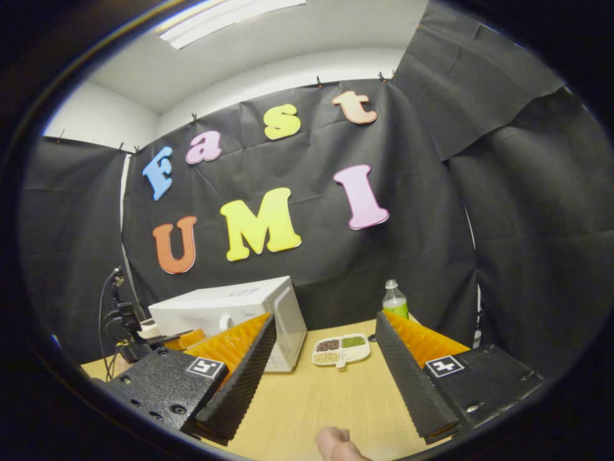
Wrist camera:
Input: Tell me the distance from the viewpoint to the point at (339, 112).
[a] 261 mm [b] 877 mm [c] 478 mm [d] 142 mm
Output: b
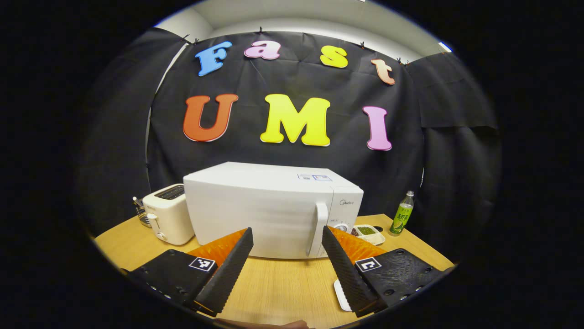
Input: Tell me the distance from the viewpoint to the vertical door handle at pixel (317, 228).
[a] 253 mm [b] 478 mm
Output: a
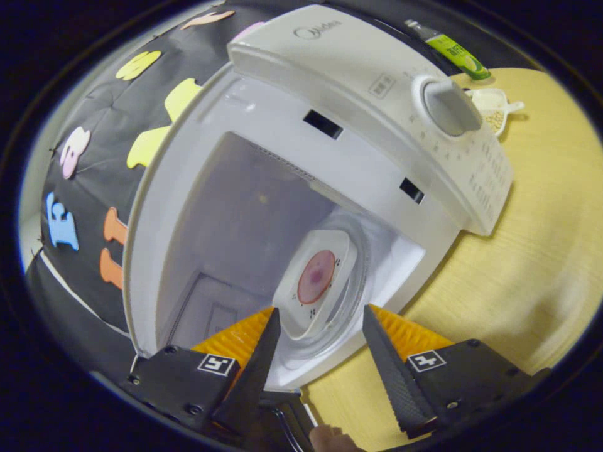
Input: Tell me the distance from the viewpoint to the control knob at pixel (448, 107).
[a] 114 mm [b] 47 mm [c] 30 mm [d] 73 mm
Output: d
